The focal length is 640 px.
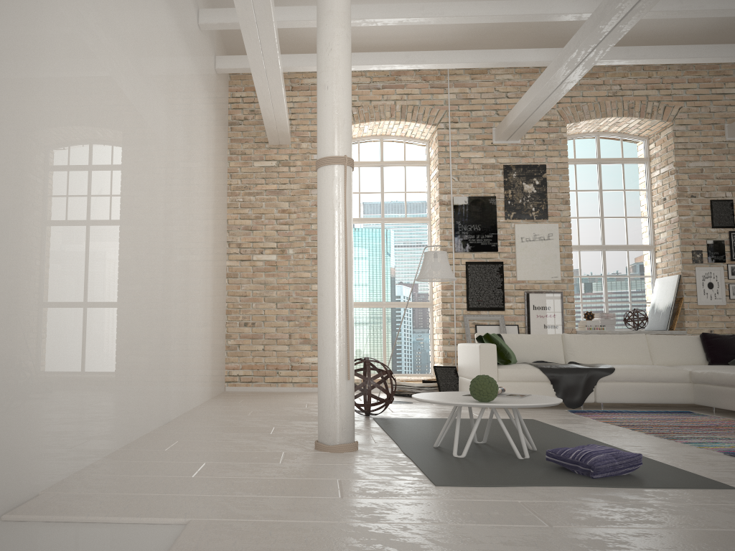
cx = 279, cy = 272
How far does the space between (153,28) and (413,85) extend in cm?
509

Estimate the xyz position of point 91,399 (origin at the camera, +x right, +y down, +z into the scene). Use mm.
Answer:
(-1065, 721, 3629)

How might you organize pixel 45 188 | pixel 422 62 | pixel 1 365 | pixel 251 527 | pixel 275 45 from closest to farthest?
1. pixel 251 527
2. pixel 1 365
3. pixel 45 188
4. pixel 275 45
5. pixel 422 62

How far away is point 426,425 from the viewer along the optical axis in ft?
17.3

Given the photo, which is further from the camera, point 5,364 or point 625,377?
point 625,377

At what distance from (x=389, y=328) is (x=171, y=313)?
15.3 feet

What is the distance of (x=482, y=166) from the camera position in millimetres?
8979

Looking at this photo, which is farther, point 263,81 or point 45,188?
point 263,81

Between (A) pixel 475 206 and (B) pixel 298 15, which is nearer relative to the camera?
(B) pixel 298 15

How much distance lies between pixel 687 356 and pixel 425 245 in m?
3.65

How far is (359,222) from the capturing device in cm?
967

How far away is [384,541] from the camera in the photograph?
2.24 m

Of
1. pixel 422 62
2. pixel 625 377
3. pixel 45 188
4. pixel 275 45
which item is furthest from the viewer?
pixel 422 62

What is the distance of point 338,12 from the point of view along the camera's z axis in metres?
4.34

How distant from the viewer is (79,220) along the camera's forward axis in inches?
136

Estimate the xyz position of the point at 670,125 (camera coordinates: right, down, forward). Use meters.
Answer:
(5.46, -2.04, 8.94)

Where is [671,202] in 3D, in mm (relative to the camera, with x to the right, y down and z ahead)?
(5463, -969, 8914)

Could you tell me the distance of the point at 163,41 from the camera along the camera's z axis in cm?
535

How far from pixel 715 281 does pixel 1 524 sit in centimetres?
930

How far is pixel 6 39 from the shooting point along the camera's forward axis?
264 centimetres

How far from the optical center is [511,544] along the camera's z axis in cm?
221

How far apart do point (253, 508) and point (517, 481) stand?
138cm

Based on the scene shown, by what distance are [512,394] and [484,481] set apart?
1.25 m
